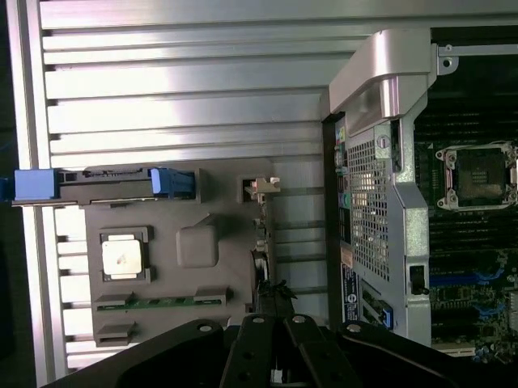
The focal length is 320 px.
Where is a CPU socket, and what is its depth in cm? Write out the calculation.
Pixel: (479, 171)
Edges: (476, 145), (478, 210)
Span in the image = √((478 − 476)² + (210 − 145)²) = 65 px
Actual span ≈ 7.4 cm
Distance from the camera = focal length × actual span / span in the image = 320 × 7.4 / 65 = 36.4 cm
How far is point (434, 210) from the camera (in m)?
0.363
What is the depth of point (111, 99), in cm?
37.1
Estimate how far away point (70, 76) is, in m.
0.368
